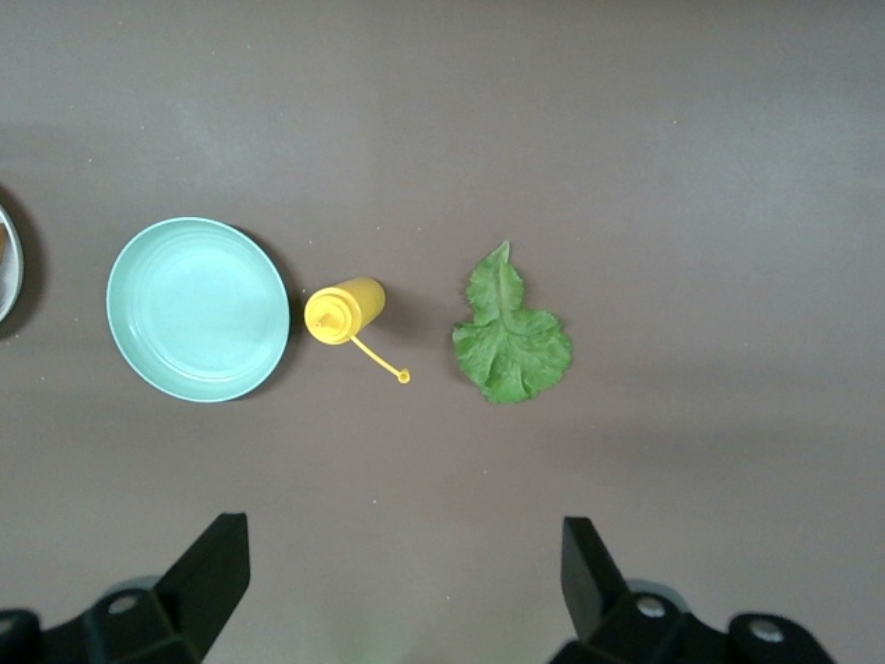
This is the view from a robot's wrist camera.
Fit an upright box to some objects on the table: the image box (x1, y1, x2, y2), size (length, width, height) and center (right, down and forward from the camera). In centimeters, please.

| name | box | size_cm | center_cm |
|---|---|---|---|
| yellow squeeze bottle | [304, 277, 411, 385] | [9.7, 4.7, 15.6] | [-6.8, -0.5, 50.5] |
| green leaf | [452, 241, 572, 404] | [15.2, 11.0, 1.7] | [6.4, 0.1, 57.0] |
| turquoise plate | [106, 217, 290, 403] | [19.3, 19.2, 2.1] | [-26.1, -2.3, 58.0] |

